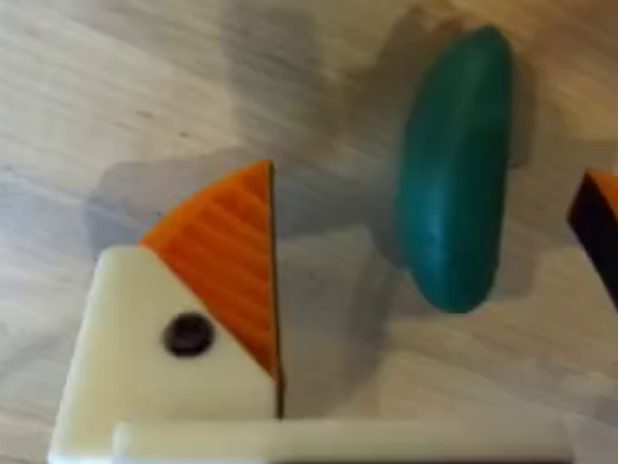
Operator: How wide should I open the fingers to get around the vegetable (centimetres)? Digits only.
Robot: 3.1
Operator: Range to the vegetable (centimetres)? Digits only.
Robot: 18.5
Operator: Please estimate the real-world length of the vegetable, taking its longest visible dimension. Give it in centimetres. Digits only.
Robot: 8.2
